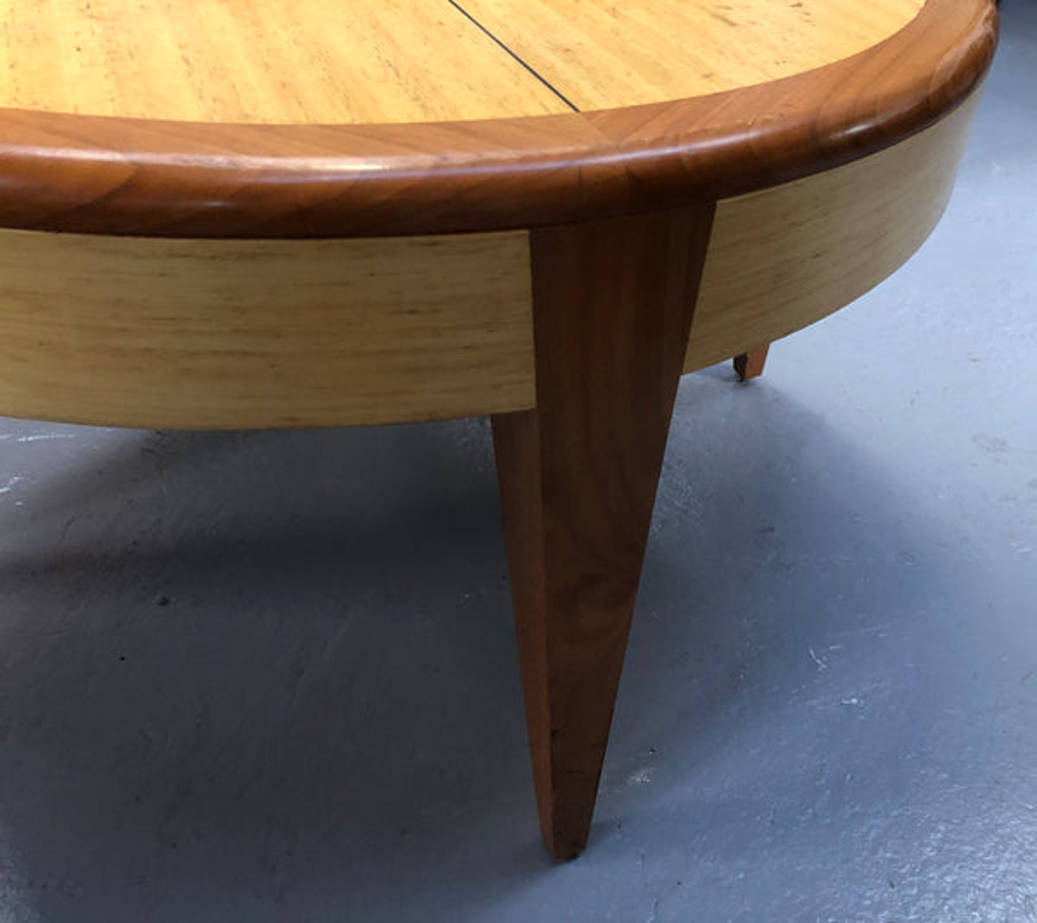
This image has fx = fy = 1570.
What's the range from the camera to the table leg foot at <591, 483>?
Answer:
92.0 cm
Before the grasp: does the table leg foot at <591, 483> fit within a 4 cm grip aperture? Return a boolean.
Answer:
false
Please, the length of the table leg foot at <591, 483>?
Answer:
37.0 cm
